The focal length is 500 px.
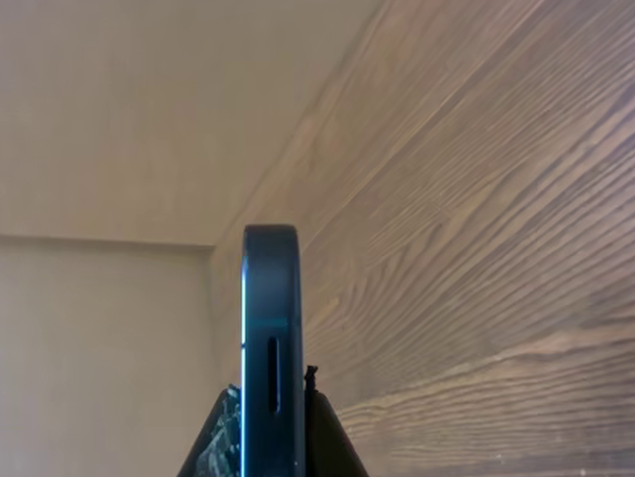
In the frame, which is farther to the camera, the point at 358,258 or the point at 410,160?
the point at 358,258

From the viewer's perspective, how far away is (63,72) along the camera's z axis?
21.02 inches

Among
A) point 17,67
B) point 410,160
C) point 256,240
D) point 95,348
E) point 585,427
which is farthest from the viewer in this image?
point 95,348

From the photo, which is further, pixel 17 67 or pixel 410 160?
pixel 17 67

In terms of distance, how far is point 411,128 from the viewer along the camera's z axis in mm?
479

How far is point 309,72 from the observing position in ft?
1.981

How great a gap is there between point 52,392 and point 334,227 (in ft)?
1.912

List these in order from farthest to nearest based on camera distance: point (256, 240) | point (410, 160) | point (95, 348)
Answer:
point (95, 348), point (410, 160), point (256, 240)

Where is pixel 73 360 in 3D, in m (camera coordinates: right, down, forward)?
(-0.432, 0.216, 0.850)

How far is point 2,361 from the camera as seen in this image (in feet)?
2.609

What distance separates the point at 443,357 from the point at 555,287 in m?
0.124

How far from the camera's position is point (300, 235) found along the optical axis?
2.220 feet

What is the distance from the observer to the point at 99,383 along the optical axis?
85.4 cm

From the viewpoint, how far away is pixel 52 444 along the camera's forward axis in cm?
77.7

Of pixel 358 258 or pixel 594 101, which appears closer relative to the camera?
pixel 594 101

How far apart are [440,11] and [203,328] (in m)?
0.751

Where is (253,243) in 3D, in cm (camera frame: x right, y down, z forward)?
(-1.0, 0.1, 7.6)

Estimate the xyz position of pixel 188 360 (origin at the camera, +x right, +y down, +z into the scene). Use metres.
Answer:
(-0.252, 0.237, 0.949)

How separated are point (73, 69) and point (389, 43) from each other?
0.346m

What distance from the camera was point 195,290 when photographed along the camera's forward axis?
40.35 inches

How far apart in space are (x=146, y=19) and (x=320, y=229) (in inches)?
12.18

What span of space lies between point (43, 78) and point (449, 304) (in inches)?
19.43

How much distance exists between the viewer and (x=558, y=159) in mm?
344
